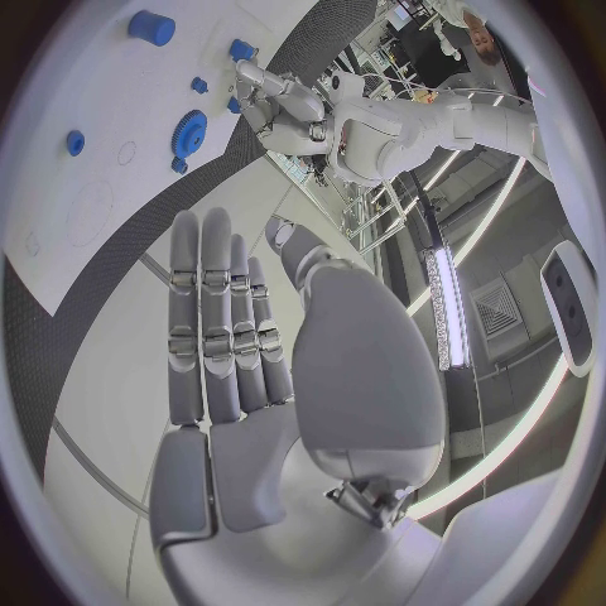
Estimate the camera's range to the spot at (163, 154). 137 millimeters
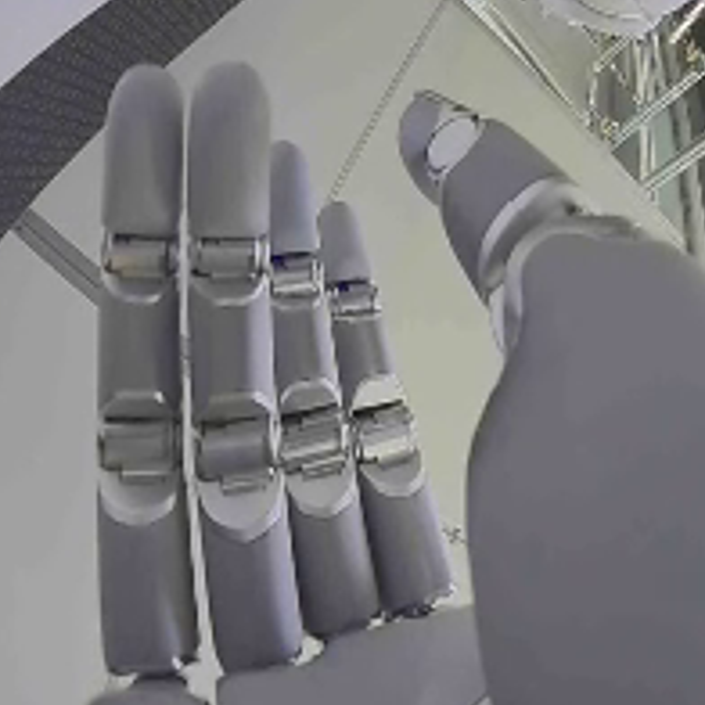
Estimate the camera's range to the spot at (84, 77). 268 millimeters
